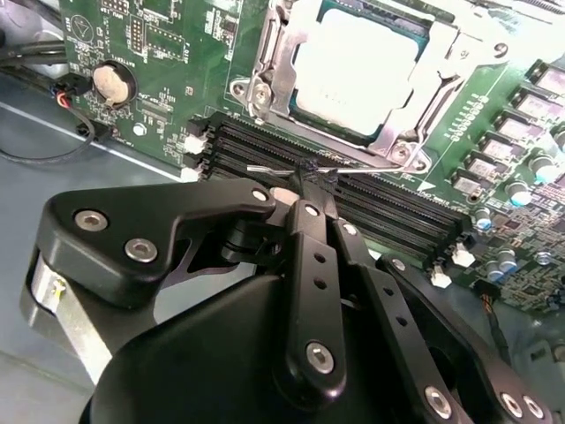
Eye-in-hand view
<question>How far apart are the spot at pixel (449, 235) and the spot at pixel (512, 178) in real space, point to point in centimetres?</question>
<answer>approximately 4.0 cm</answer>
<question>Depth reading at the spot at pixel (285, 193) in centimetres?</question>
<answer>approximately 13.3 cm</answer>
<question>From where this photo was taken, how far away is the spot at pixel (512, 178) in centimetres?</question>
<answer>approximately 15.9 cm</answer>
